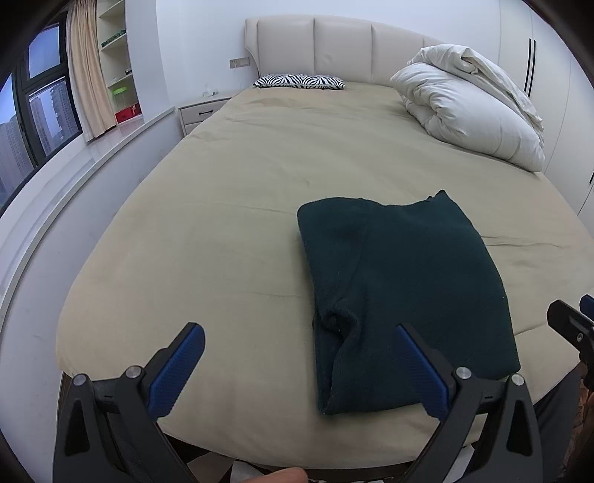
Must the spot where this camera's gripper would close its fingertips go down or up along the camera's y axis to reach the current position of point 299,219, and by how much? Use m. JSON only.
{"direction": "up", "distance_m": 0.085}

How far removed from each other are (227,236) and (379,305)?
0.205 meters

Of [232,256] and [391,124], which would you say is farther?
[391,124]

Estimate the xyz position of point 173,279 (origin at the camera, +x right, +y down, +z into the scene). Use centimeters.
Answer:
(-15.0, 2.8, 24.6)

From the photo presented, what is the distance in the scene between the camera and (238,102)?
86.7 centimetres

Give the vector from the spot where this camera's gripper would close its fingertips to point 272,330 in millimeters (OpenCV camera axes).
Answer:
(-24, 35, 79)

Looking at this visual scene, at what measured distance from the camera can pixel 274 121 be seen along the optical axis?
24.10 inches

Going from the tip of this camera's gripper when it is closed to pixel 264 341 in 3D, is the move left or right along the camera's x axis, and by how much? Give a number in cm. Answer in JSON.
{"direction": "left", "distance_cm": 3.0}

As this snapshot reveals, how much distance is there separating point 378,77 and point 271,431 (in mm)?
1968

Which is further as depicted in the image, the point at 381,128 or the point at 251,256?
the point at 381,128

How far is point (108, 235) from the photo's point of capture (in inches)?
12.10

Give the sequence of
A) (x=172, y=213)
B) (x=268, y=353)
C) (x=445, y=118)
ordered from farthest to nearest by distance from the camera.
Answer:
(x=445, y=118)
(x=172, y=213)
(x=268, y=353)

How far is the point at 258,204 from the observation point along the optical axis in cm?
33.1

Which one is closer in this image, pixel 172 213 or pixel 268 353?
pixel 268 353

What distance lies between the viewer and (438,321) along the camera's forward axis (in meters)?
0.201

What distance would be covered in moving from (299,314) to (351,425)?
0.118 m

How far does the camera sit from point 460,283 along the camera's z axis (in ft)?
0.757

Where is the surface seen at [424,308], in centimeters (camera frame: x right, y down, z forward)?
(13.7, 5.6, 21.2)

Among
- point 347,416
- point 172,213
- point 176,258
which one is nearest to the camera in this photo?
point 347,416

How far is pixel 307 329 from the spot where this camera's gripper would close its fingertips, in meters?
0.088

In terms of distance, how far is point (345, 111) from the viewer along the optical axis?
0.710 metres

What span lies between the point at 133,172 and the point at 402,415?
5.442 feet

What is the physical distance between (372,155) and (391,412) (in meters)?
0.476

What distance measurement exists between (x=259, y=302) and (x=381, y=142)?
514mm

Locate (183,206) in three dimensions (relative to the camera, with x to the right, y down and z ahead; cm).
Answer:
(-19.0, -8.3, 33.8)

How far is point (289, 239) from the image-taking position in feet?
0.935

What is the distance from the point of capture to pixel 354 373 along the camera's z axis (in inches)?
6.78
